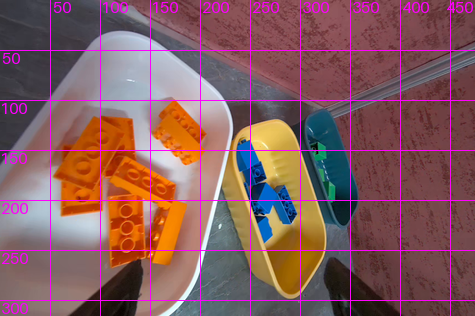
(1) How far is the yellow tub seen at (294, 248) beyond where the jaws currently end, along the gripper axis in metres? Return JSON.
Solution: {"estimate_m": 0.193}
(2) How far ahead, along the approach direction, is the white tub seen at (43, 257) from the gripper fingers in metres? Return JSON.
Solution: {"estimate_m": 0.053}
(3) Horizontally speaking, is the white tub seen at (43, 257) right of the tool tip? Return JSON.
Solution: {"estimate": false}
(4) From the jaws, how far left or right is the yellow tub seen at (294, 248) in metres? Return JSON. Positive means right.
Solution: {"right_m": 0.122}
